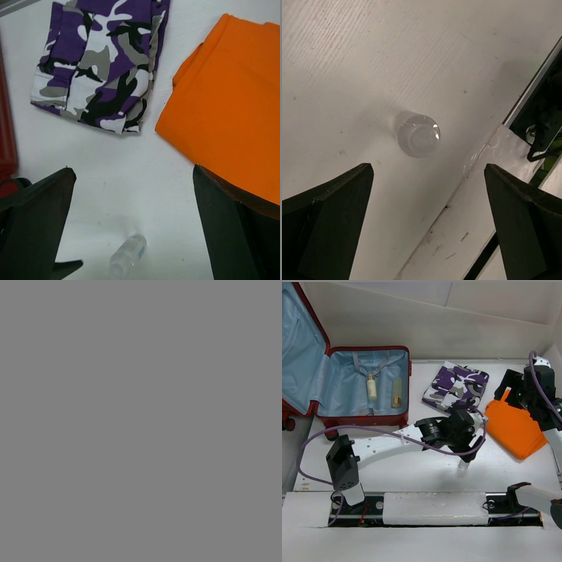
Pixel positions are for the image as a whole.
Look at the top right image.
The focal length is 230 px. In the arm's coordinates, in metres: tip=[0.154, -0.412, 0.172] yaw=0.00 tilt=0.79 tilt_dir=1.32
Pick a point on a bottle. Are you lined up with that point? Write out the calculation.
Bottle: pixel (418, 135)
Where the gripper would land, going straight down: (416, 154)
Gap right in the image ~ 0.001 m
Gap up in the image ~ 0.017 m
Image right, in the arm's axes = (cos(yaw), sin(yaw)) = (cos(0.00), sin(0.00)) = (1.000, 0.000)
Image up, in the arm's axes = (-sin(yaw), cos(yaw)) = (0.000, 1.000)
Move = gap right * image right + gap up * image up = 0.001 * (1.000, 0.000) + 0.017 * (0.000, 1.000) = (0.001, 0.017) m
New position = tip + move = (0.154, -0.412) + (0.001, 0.017) = (0.155, -0.395) m
Distance to move = sqrt(0.001**2 + 0.017**2) = 0.017 m
Lined up (within 0.02 m)? 0.017 < 0.02, so yes
